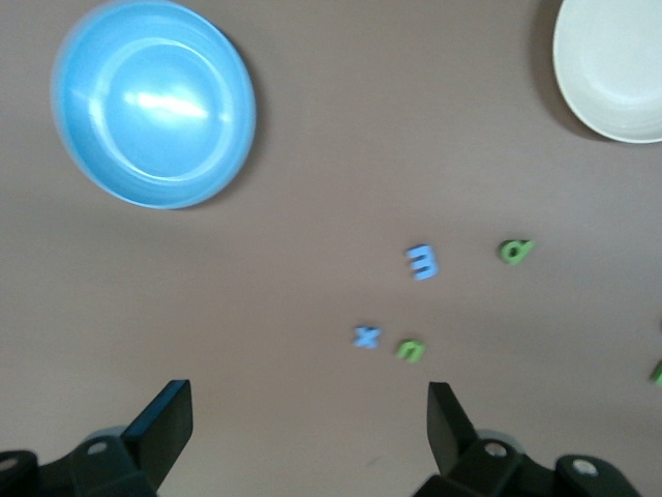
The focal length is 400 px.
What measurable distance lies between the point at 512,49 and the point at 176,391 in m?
0.438

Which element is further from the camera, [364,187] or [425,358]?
[425,358]

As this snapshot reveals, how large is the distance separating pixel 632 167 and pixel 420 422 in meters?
0.378

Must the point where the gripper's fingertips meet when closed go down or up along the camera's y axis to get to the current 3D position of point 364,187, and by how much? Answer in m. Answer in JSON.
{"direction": "up", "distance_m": 0.133}

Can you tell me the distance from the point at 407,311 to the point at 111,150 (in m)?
0.367

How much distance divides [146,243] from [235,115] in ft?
0.578

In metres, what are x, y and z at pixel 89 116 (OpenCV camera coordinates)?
(-0.253, -0.141, 0.411)

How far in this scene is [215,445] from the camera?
1.655 feet

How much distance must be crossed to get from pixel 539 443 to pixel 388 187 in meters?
0.374

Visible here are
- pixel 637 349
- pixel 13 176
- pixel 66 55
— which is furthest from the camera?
pixel 637 349

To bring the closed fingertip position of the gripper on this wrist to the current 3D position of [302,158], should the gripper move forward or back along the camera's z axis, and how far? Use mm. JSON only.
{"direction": "forward", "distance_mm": 265}

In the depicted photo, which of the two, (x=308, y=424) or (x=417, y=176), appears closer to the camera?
(x=417, y=176)

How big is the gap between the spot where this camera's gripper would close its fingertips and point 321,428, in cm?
36.8

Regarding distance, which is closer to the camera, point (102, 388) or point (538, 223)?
point (538, 223)

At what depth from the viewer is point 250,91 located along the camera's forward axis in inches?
15.52

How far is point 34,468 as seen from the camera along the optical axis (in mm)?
100

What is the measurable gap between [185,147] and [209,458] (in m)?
0.383

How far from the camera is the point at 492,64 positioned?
40.8 cm

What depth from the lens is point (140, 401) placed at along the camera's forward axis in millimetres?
493

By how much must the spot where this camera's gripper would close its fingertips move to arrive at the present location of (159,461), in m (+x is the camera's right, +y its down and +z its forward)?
(-0.044, 0.003, -0.040)

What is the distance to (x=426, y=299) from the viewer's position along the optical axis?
0.462 metres

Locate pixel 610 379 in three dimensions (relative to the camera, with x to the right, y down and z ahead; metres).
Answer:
(0.335, 0.153, 0.481)

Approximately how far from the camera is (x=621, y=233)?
0.445 m

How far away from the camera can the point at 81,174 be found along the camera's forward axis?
1.427ft

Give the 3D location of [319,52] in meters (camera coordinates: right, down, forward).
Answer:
(-0.015, -0.204, 0.407)

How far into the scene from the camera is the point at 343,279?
45.7cm

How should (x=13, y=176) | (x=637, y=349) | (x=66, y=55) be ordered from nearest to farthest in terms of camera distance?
(x=66, y=55) → (x=13, y=176) → (x=637, y=349)
